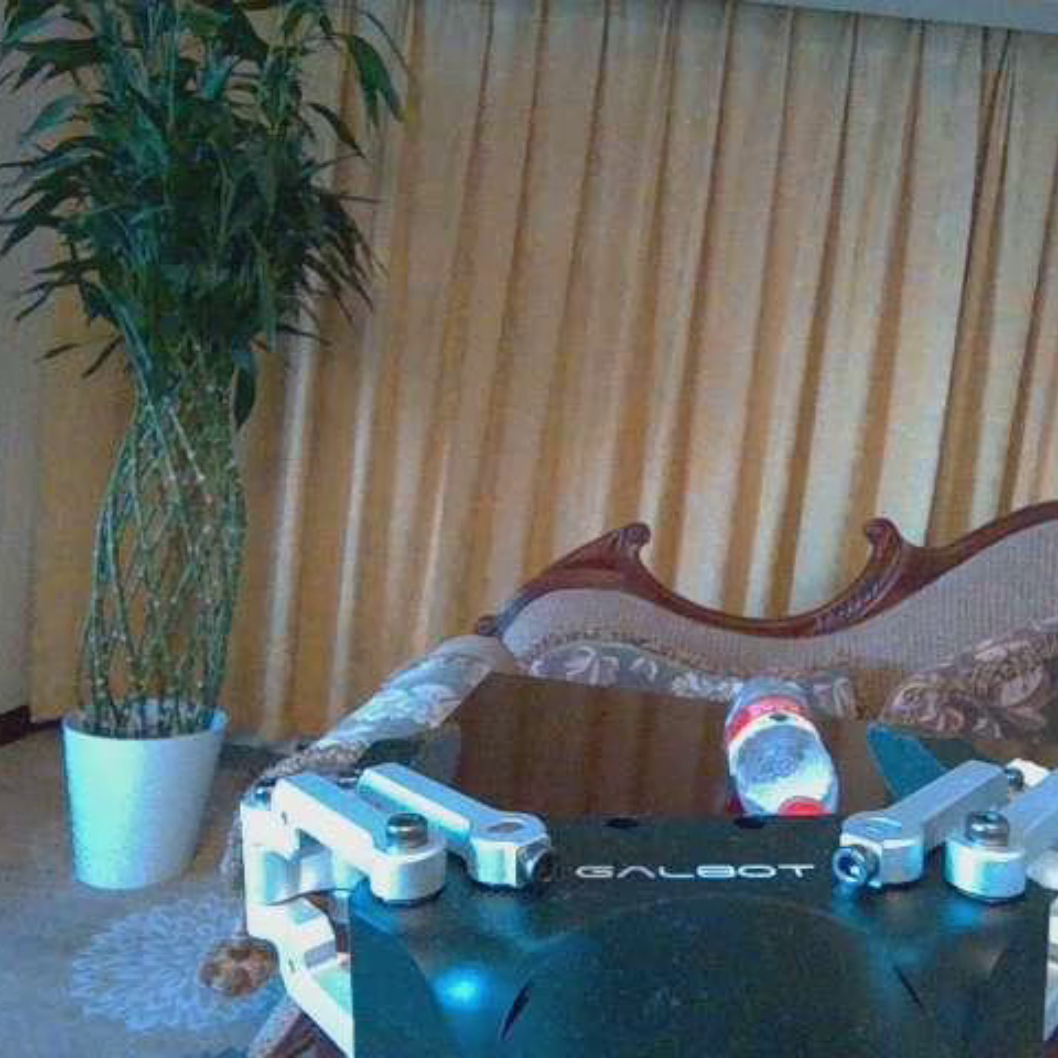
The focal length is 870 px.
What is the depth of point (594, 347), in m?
2.51
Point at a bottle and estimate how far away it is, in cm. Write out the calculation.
Position in the image: (779, 761)
Opposite edges: (728, 753), (820, 742)
Size in pixels = sqrt((820 - 728)**2 + (753 - 742)**2) = 93 px
Real size ~ 6.1 cm
Depth = focal length * real size / size in pixels = 870 * 6.1 / 93 = 57.1 cm
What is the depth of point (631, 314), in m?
2.50
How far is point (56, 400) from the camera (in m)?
2.54
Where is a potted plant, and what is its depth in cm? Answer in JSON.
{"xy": [181, 148], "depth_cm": 171.7}
